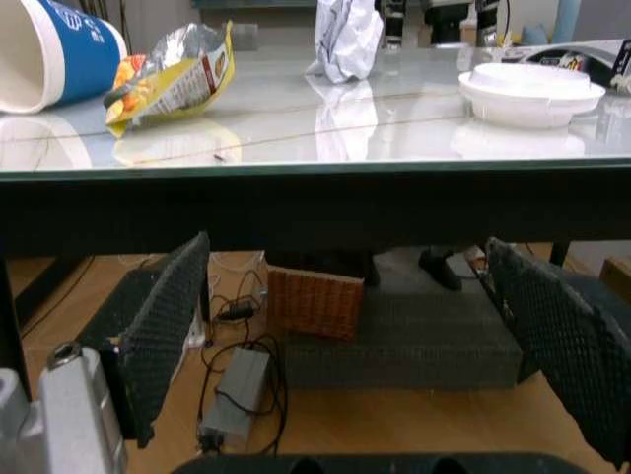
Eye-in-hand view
When you look at this picture and think about how far things are from the camera, which would you say is nearer, the cup @ (54, 50) or the wicker basket @ (315, 301)? Reply in plain English.
Answer: When the cup @ (54, 50) and the wicker basket @ (315, 301) are compared by distance to the camera, the closer is the cup.
How far does pixel (61, 266) lie from the point of view of this shot in inches? Reply in plain English.
Answer: The camera sees pixel (61, 266) at a depth of 57.6 inches.
Measure the straight-line distance from the wicker basket @ (315, 301) to the cup @ (54, 50). Answer in inches. Reply in plain English.
Answer: As the crow flies, the wicker basket @ (315, 301) to the cup @ (54, 50) is 32.4 inches.
